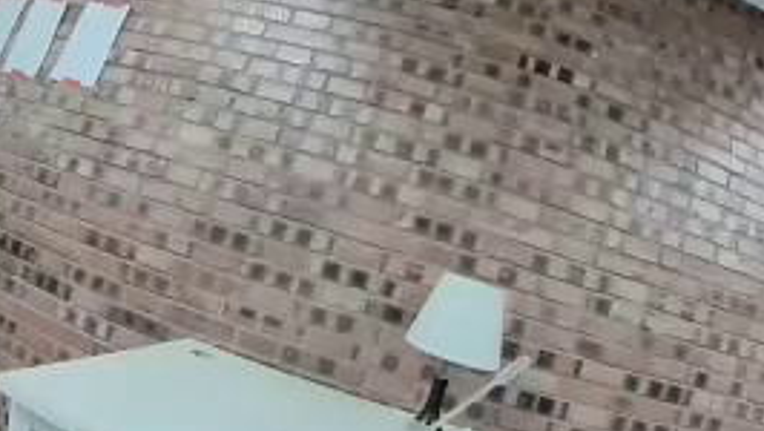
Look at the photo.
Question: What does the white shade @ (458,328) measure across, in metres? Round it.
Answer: 0.17 m wide.

